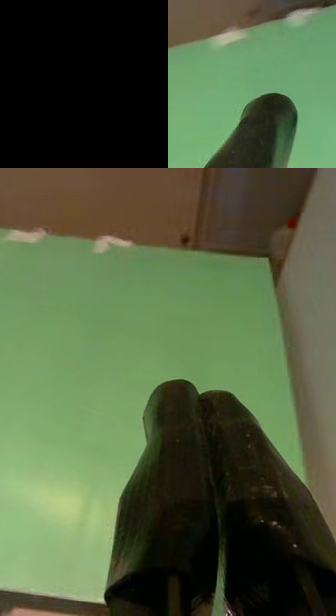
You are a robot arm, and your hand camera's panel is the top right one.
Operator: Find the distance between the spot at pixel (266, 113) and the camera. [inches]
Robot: Estimated at 3.2 in.
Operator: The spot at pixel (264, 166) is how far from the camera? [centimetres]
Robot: Depth: 6.4 cm.
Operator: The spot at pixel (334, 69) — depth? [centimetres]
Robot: The camera is 39.5 cm from the spot at pixel (334, 69).
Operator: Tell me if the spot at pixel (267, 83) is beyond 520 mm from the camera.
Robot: no
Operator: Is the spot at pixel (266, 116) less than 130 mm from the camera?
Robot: yes
